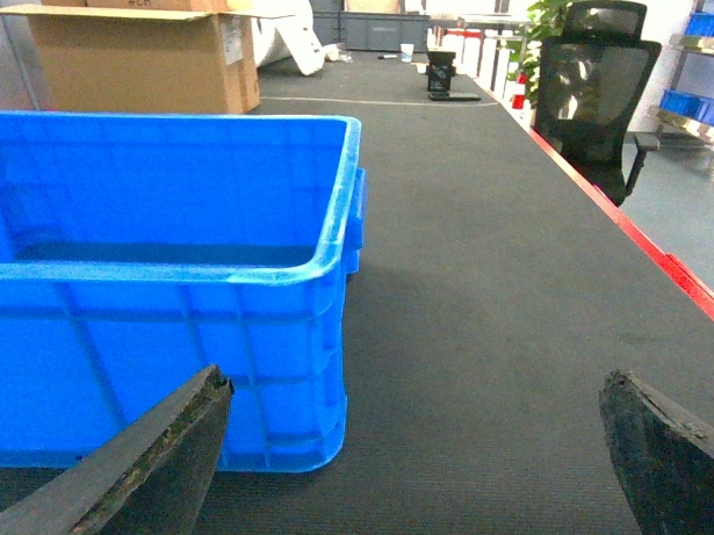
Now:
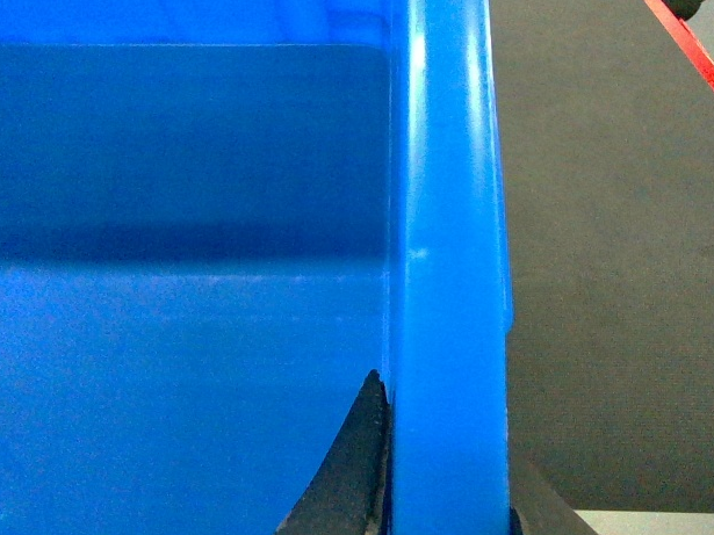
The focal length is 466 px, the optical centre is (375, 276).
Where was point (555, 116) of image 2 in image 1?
[493, 240]
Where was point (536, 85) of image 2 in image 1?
[479, 219]
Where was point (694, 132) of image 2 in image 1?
[609, 255]
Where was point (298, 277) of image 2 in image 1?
hidden
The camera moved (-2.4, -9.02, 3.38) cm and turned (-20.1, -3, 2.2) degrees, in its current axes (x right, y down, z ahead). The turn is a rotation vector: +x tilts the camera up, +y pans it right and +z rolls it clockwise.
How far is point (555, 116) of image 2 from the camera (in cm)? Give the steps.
In image 1: (493, 240)
Lens distortion: small
With the camera's turn undone = (493, 240) rotated by (20.1, 3, -2.2) degrees = (528, 56)
Shift in y = 56 - 116 = -60 px
Pixels from centre = 56 - 276 = -220 px
Depth = (focal length * move down - pixels from centre * move ahead) / shift = (466 * (-9.02) - (-220) * 3.38) / (-60) = (-4203.32 - (-743.6)) / (-60) = -3459.72 / (-60) = 57.7 cm
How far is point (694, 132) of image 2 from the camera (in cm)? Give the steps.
In image 1: (609, 255)
Lens distortion: small
With the camera's turn undone = (609, 255) rotated by (20.1, 3, -2.2) degrees = (659, 67)
Shift in y = 67 - 132 = -65 px
Pixels from centre = 67 - 276 = -209 px
Depth = (focal length * move down - pixels from centre * move ahead) / shift = (466 * (-9.02) - (-209) * 3.38) / (-65) = (-4203.32 - (-706.42)) / (-65) = -3496.9 / (-65) = 53.8 cm
